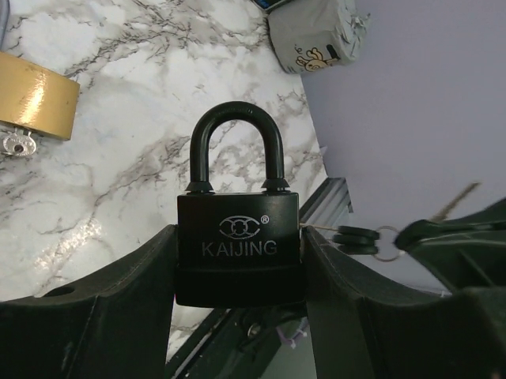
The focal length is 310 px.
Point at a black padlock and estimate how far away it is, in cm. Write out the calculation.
Location: (238, 238)
Opposite edges: (240, 102), (240, 306)
Apparent span = 306 - 102 = 204 px
True span ≈ 8.6 cm
Distance = focal length * true span / apparent span = 310 * 8.6 / 204 = 13.1 cm
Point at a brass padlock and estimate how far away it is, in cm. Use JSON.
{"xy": [37, 96], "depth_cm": 23.6}
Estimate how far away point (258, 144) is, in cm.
47.5
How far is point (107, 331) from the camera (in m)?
0.069
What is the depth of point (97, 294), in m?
0.069
